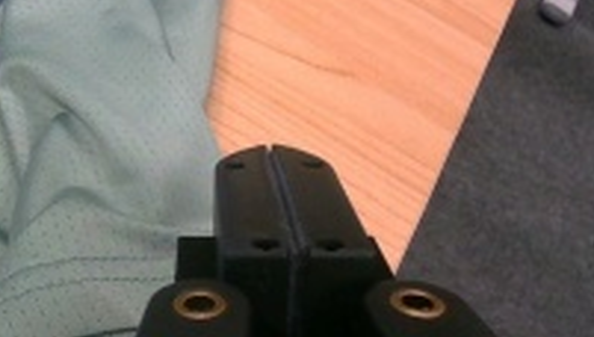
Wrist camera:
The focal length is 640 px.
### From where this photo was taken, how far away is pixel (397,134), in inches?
9.0

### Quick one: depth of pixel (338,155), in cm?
21.5

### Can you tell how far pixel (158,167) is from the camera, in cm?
18.4

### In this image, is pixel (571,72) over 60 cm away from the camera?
Yes

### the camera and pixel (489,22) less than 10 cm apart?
No

